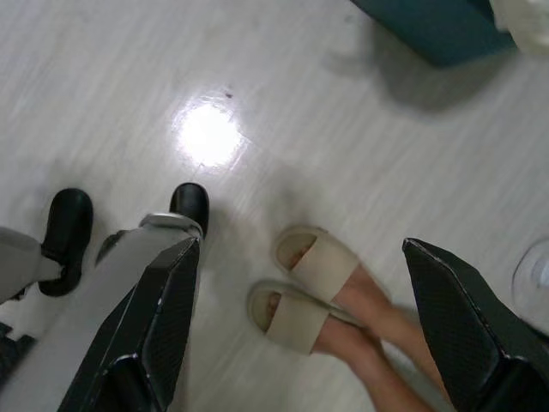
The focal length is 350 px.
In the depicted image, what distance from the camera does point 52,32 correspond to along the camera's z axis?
55.8 centimetres

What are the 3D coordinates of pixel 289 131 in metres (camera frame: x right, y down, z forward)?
(0.024, -0.124, 0.614)

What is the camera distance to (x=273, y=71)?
59.4cm

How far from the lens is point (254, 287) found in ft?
2.112

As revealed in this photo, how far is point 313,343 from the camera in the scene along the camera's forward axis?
0.620 meters

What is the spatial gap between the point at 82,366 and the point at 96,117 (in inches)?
23.82

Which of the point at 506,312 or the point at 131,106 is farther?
the point at 131,106

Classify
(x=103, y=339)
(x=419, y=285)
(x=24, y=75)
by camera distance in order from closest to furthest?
(x=103, y=339), (x=419, y=285), (x=24, y=75)

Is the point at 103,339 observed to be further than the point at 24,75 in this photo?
No

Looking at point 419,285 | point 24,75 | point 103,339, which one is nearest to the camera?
point 103,339

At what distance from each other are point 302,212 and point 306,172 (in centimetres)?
7.4

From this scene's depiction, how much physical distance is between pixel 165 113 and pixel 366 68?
359 mm

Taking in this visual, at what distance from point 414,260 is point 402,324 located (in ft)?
1.766

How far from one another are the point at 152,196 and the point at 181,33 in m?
0.280

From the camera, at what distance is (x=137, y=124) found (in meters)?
0.589

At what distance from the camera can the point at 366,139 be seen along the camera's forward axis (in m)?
0.628

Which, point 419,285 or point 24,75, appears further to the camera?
point 24,75

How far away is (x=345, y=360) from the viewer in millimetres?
608

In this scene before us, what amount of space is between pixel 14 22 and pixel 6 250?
392 millimetres

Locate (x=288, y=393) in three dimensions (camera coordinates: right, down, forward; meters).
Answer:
(0.025, 0.376, 0.677)

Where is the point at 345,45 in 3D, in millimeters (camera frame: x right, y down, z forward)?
(120, -271, 597)

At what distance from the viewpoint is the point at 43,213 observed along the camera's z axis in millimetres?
589

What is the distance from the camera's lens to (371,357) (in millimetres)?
586
